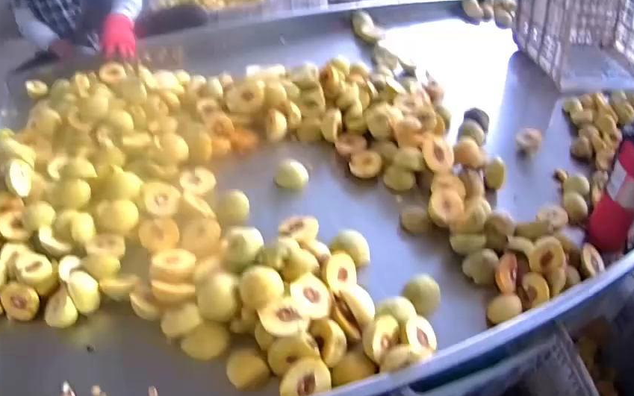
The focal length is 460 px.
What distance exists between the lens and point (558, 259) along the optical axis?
644mm

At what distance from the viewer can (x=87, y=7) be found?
4.469 ft

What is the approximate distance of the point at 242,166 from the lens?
2.884 feet

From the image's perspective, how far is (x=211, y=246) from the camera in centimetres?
68.7

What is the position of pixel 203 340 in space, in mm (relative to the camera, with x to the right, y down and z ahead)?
(-142, 189, 574)

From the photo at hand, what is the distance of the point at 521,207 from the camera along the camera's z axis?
118.4 centimetres

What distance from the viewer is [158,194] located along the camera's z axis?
739mm

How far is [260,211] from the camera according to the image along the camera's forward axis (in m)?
0.80

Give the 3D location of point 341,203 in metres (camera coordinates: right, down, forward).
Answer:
(0.044, 0.011, 0.822)

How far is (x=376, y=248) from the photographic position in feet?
2.48

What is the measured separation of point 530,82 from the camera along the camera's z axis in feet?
4.39
